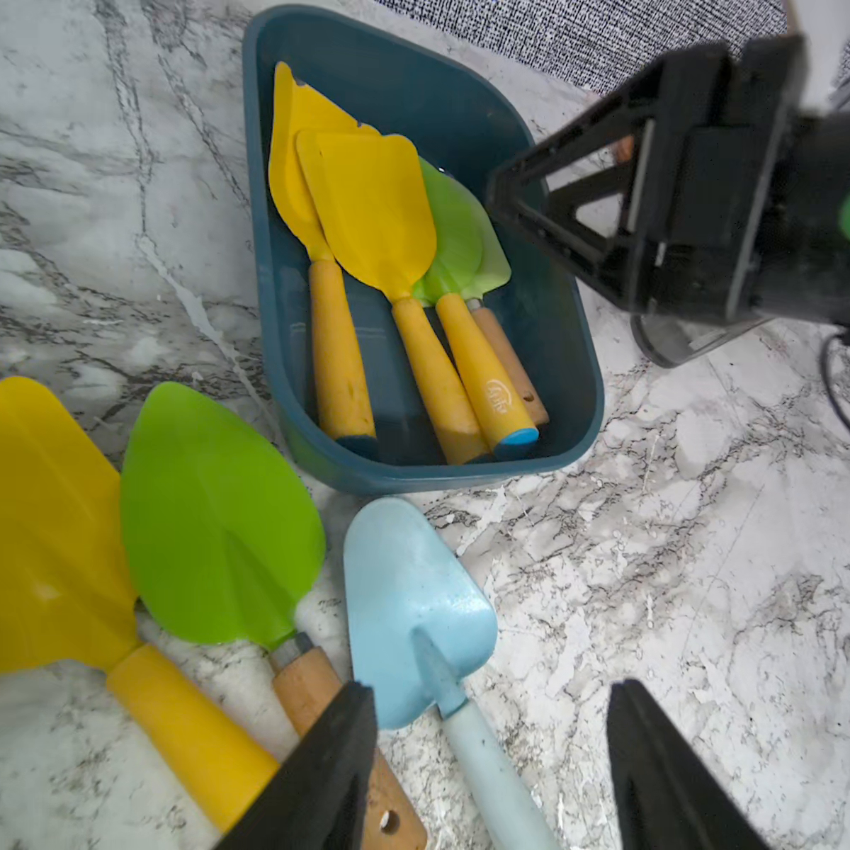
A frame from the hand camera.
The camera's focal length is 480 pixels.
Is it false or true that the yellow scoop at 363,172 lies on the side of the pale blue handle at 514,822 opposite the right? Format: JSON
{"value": "true"}
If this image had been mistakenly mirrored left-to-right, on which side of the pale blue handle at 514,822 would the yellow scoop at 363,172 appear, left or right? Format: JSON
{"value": "right"}
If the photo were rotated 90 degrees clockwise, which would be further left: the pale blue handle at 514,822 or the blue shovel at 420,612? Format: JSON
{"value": "the pale blue handle"}
